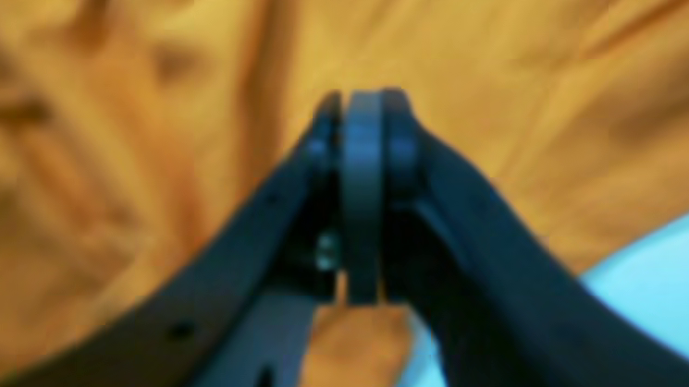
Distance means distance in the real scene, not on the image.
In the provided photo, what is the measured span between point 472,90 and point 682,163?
0.081m

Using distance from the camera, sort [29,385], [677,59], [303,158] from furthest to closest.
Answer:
[677,59]
[303,158]
[29,385]

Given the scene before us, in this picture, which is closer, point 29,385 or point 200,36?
point 29,385

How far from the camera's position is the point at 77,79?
0.221m

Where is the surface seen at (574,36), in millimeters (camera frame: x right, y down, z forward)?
(90, -61, 188)

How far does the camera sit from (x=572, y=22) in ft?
0.618

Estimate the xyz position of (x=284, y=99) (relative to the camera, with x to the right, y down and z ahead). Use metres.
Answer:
(-0.025, -0.039, 0.209)

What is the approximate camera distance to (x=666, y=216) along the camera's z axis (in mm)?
177

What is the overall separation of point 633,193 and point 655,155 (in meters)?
0.016

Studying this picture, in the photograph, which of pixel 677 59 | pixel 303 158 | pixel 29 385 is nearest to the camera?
pixel 29 385

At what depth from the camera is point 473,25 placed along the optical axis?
0.640 ft

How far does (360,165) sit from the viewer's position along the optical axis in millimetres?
87

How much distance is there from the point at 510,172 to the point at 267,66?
107 millimetres

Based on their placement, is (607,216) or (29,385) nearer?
(29,385)

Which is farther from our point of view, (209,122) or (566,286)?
(209,122)

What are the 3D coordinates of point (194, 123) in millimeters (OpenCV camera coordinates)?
(-61, -29, 210)

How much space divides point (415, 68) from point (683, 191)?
0.109 m

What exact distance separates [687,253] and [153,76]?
0.220 m

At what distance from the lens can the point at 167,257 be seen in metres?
0.202

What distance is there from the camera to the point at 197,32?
0.211 m

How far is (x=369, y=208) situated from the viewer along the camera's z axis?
8.9 cm

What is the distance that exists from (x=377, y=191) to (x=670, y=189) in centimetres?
14.4

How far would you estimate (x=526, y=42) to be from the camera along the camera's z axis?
7.52 inches
